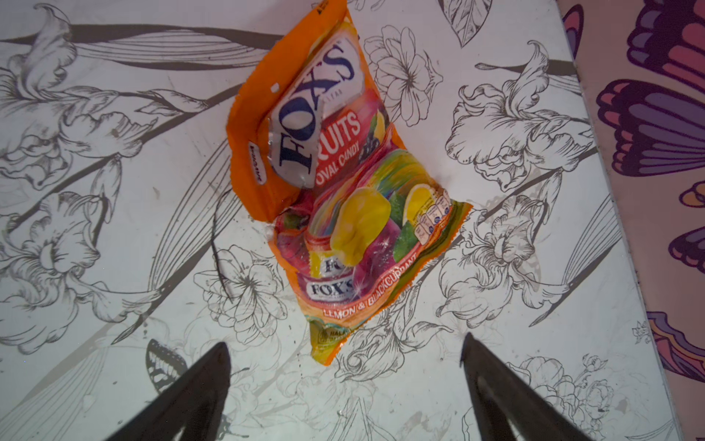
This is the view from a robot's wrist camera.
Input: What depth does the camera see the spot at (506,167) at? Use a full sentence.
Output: The range from the camera to the spot at (506,167) is 0.192 metres.
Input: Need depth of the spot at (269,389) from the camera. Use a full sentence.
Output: As far as I can tell, the spot at (269,389) is 0.174 metres from the camera.
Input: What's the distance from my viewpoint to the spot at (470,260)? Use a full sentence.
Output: From where the picture was taken, the spot at (470,260) is about 0.191 metres away.
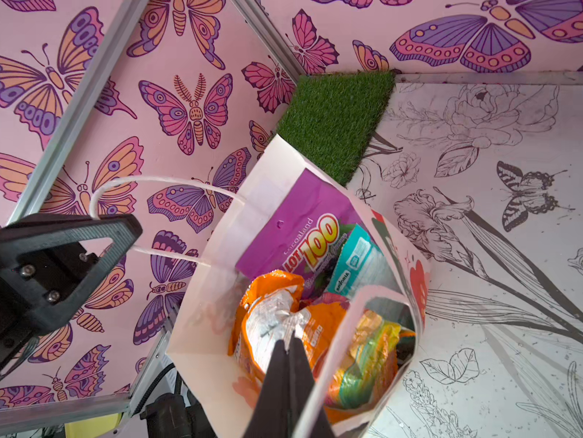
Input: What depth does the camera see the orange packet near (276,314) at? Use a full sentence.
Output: The range from the camera to the orange packet near (276,314) is 0.202 metres.
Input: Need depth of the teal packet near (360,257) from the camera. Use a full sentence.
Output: As far as I can tell, the teal packet near (360,257) is 0.236 metres from the camera.
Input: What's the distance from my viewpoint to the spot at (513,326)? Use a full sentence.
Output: From where the picture was taken, the spot at (513,326) is about 0.301 metres away.
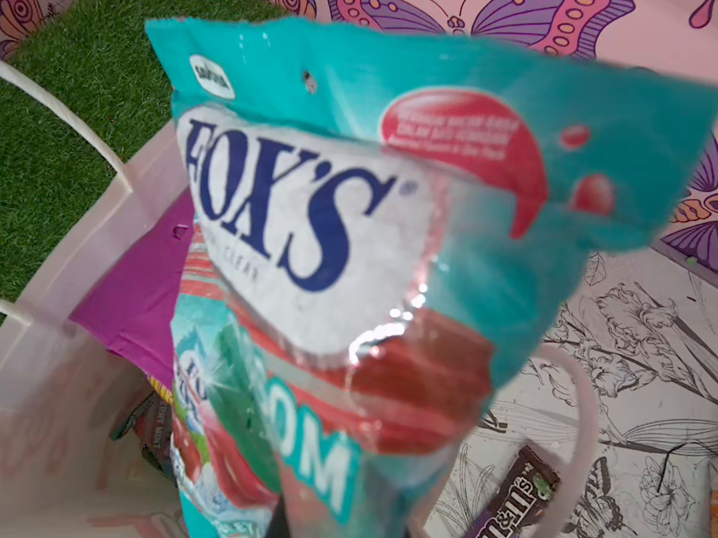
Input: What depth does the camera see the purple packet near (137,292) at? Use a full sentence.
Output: The range from the camera to the purple packet near (137,292) is 0.199 metres.
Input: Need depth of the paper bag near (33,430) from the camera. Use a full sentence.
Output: As far as I can tell, the paper bag near (33,430) is 0.189 metres from the camera.
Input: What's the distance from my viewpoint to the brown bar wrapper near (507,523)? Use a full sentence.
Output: From where the picture was taken, the brown bar wrapper near (507,523) is about 0.397 metres away.
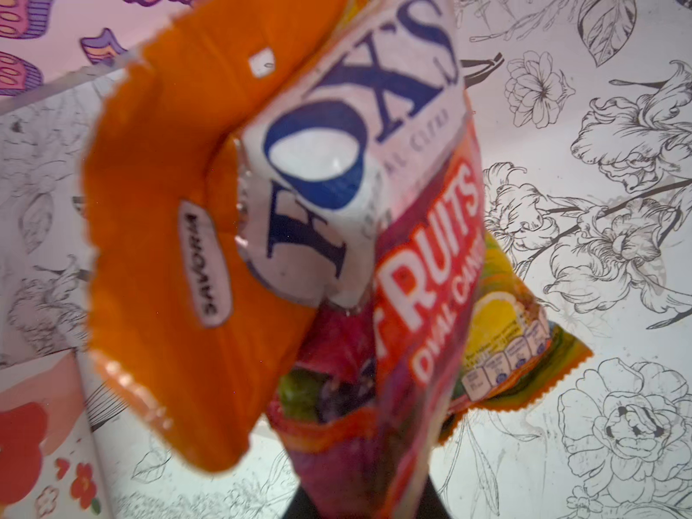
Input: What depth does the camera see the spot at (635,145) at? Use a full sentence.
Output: The range from the camera to the spot at (635,145) is 0.229 metres.
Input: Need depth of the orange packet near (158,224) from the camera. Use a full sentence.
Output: As far as I can tell, the orange packet near (158,224) is 0.049 metres from the camera.
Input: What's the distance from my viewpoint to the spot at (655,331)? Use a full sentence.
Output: From where the picture was taken, the spot at (655,331) is about 0.222 metres away.
